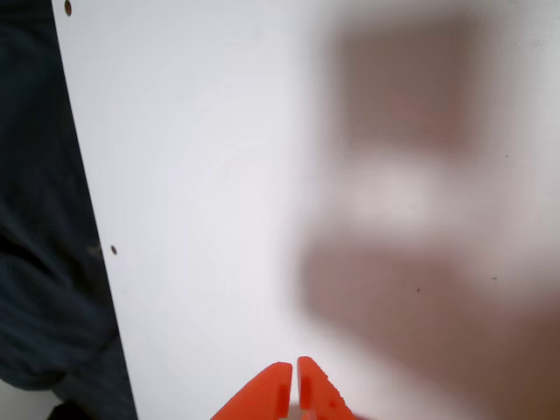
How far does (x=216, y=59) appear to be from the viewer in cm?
11.9

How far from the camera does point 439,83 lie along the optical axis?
84mm

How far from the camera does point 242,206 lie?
137 mm

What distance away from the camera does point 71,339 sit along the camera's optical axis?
1.396ft

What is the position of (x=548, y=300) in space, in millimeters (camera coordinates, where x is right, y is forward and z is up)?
(78, 87, -25)

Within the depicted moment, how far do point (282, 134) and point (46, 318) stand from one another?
0.442m

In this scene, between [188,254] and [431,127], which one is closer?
[431,127]

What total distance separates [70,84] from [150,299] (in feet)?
0.479

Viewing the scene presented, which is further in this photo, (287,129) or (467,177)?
(287,129)

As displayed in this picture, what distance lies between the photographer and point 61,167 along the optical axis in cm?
29.2

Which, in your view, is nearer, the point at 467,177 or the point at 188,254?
the point at 467,177

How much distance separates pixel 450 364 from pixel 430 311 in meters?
0.022

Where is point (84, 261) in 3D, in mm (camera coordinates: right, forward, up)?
(-220, 346, -53)

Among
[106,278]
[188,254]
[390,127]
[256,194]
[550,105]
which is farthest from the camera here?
[106,278]

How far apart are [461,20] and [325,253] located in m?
0.084

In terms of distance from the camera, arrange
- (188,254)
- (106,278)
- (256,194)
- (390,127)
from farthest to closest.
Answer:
(106,278) > (188,254) > (256,194) > (390,127)

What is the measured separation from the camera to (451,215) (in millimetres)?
93

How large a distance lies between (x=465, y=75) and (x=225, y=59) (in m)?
0.082

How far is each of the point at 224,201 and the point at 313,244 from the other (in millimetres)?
48

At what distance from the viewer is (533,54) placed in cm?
7.1

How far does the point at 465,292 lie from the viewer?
0.323 ft

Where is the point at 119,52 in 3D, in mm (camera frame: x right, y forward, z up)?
(-77, 147, 78)

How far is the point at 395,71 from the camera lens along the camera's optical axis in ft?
0.289
